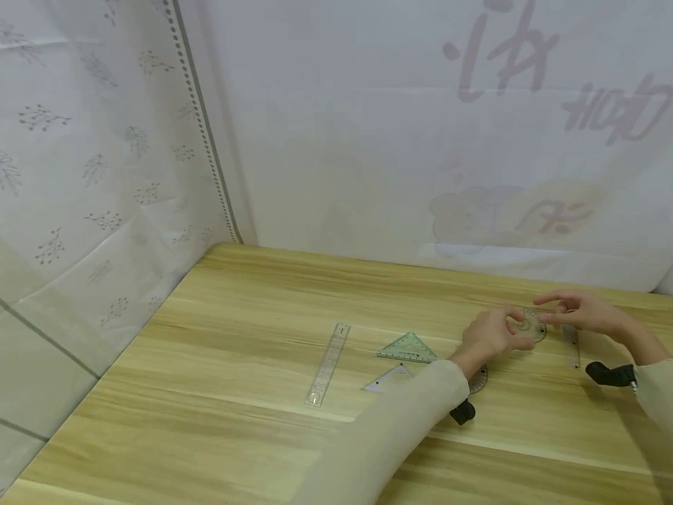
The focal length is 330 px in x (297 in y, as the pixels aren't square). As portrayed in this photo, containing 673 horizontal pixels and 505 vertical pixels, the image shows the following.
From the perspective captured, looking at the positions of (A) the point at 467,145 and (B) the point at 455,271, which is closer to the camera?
(A) the point at 467,145

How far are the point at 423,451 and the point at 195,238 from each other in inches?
22.60

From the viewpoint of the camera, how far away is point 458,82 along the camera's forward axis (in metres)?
0.423

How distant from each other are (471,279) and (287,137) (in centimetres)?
45.8

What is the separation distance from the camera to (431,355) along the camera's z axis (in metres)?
0.537

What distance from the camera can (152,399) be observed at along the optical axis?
50.8 centimetres

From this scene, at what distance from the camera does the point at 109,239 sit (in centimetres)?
50.6

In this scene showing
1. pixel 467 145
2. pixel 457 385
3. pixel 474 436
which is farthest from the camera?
pixel 467 145

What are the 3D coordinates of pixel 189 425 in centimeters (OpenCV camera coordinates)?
(-20.3, 26.8, 47.7)

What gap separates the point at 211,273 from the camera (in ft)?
2.260

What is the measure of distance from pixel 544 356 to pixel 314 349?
39.0 cm

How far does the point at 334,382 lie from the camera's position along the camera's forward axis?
20.17 inches

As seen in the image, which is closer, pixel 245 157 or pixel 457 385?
pixel 457 385

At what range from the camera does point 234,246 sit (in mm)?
744

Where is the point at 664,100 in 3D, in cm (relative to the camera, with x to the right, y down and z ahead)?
(44.2, -22.9, 40.4)

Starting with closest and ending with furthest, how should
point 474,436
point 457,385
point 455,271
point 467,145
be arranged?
point 457,385 < point 474,436 < point 467,145 < point 455,271

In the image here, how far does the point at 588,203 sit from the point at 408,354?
1.398 feet

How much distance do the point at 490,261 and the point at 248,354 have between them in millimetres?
494

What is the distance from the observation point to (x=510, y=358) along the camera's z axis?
1.688 ft

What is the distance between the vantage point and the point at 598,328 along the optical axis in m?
0.457

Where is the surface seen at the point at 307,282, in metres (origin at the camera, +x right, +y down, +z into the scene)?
(-0.058, 0.068, 0.669)

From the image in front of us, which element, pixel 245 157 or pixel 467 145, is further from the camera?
pixel 245 157

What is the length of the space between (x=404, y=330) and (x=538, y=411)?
0.237 m
